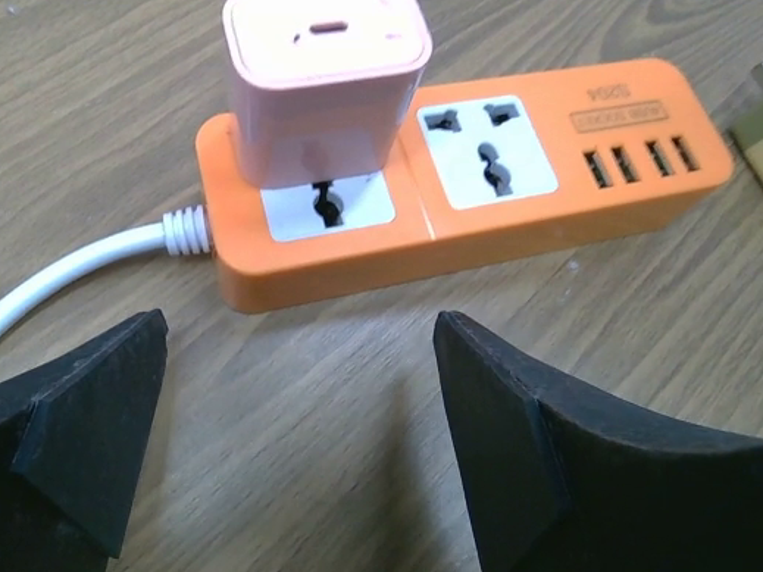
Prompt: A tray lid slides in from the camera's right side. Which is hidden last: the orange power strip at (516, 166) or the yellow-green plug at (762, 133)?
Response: The orange power strip.

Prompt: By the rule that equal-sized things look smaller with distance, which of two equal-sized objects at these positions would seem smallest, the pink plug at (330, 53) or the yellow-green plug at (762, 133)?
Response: The yellow-green plug.

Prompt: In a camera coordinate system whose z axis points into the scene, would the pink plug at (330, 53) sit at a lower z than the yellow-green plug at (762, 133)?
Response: Yes.

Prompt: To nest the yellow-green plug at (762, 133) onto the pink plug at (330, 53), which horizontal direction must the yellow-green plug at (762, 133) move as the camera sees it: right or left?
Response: Left.

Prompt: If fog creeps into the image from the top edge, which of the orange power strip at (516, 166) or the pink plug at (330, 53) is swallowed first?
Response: The pink plug.

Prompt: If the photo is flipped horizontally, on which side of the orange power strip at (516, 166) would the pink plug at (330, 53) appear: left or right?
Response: Right.

